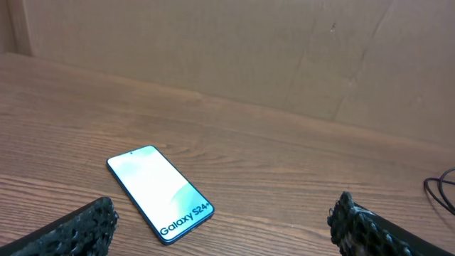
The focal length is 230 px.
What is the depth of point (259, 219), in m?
0.303
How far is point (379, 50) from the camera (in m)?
0.557
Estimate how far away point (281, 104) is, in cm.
63.0
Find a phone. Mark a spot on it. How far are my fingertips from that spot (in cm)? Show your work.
Where the fingertips would meet: at (225, 210), depth ~ 9.5 cm
Phone: at (174, 207), depth ~ 28.1 cm
Forward = object depth - fingertip depth = 28.1 - 9.5 = 18.6 cm
Right of the fingertips ~ -6.4 cm
Down from the fingertips ~ 6.2 cm
Total distance = sqrt(forward**2 + right**2 + down**2) = sqrt(18.6**2 + (-6.4)**2 + 6.2**2) = 20.6 cm
